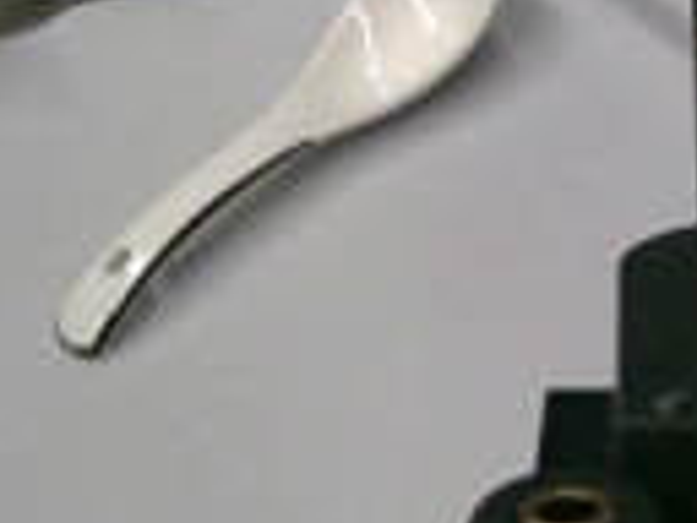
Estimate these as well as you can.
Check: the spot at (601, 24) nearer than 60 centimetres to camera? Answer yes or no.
yes

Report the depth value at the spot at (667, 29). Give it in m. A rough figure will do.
0.28 metres

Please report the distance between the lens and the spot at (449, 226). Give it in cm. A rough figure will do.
26 centimetres

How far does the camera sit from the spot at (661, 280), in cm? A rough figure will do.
9 centimetres

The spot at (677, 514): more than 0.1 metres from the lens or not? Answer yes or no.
no

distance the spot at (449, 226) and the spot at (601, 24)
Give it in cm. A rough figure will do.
7 centimetres

